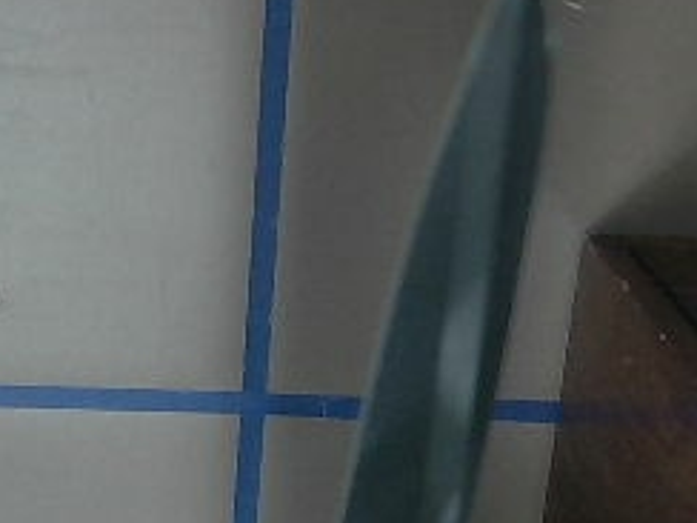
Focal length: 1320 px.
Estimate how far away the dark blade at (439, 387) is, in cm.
13.5
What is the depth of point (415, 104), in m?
0.489
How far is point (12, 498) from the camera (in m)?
0.543
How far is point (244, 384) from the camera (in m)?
0.528
